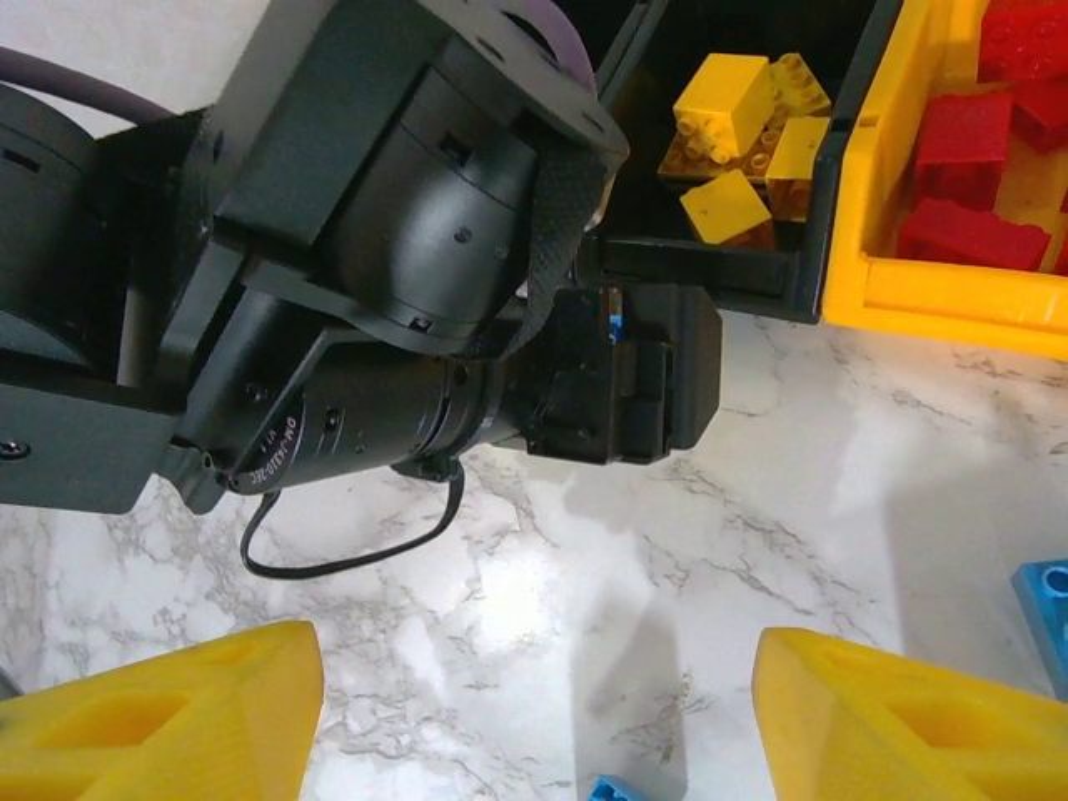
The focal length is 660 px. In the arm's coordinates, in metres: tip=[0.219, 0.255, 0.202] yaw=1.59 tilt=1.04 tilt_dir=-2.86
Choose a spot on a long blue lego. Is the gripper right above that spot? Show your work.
Long blue lego: pixel (1040, 583)
Where the gripper would land: (752, 752)
Gap right in the picture ~ 0.101 m
Gap up in the picture ~ 0.043 m
Picture right, in the arm's axes = (cos(yaw), sin(yaw)) = (cos(1.59), sin(1.59)) = (-0.019, 1.000)
Picture up, in the arm's axes = (-sin(yaw), cos(yaw)) = (-1.000, -0.019)
Move = gap right * picture right + gap up * picture up = 0.101 * (-0.019, 1.000) + 0.043 * (-1.000, -0.019) = (-0.045, 0.100) m
New position = tip + move = (0.219, 0.255) + (-0.045, 0.100) = (0.174, 0.355) m
Length of the move = sqrt((-0.045)**2 + 0.100**2) = 0.110 m
Lined up (within 0.02 m)? 0.110 >= 0.02, so no
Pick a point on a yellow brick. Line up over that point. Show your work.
Yellow brick: pixel (725, 107)
Where the gripper would land: (752, 752)
Gap right in the picture ~ 0.043 m, after correcting for the viewing angle (in raw pixels, the point is left of the landing spot)
Gap up in the picture ~ 0.263 m
Picture right, in the arm's axes = (cos(yaw), sin(yaw)) = (cos(1.59), sin(1.59)) = (-0.019, 1.000)
Picture up, in the arm's axes = (-sin(yaw), cos(yaw)) = (-1.000, -0.019)
Move = gap right * picture right + gap up * picture up = 0.043 * (-0.019, 1.000) + 0.263 * (-1.000, -0.019) = (-0.264, 0.038) m
New position = tip + move = (0.219, 0.255) + (-0.264, 0.038) = (-0.045, 0.293) m
Length of the move = sqrt((-0.264)**2 + 0.038**2) = 0.267 m
Lined up already (within 0.02 m)? 0.267 >= 0.02, so no
